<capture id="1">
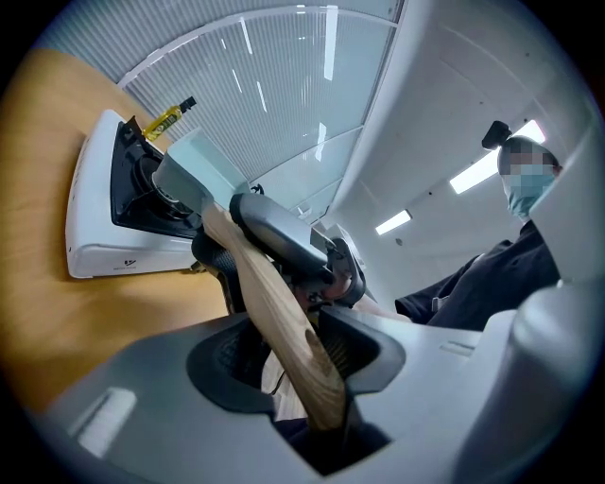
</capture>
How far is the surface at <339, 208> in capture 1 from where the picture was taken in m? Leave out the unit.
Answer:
4.23
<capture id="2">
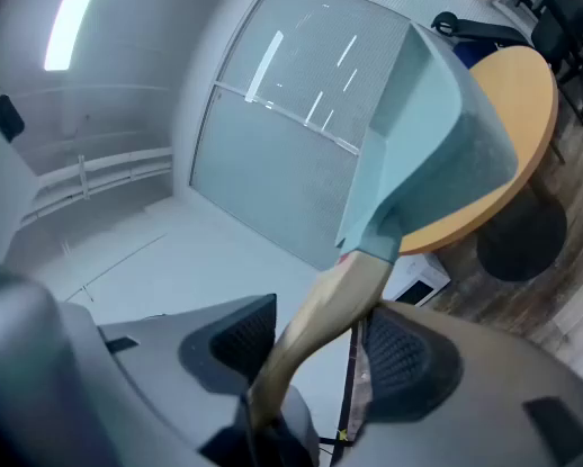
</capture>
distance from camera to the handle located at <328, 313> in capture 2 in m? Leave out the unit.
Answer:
0.08
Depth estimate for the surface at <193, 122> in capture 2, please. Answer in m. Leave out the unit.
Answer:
1.32
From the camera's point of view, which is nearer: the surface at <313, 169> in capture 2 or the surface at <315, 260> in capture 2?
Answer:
surface at <313, 169> in capture 2
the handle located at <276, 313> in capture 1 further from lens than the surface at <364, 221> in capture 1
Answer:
No.
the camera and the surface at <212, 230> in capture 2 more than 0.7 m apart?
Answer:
Yes.
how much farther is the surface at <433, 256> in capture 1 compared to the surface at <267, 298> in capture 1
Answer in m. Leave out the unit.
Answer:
2.49
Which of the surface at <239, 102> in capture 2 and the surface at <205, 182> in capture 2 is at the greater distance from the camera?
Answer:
surface at <205, 182> in capture 2
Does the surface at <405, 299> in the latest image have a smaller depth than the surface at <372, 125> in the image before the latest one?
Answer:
Yes.
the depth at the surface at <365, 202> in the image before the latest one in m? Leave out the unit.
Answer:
3.35
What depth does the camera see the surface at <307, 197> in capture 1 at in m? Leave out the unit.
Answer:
2.36
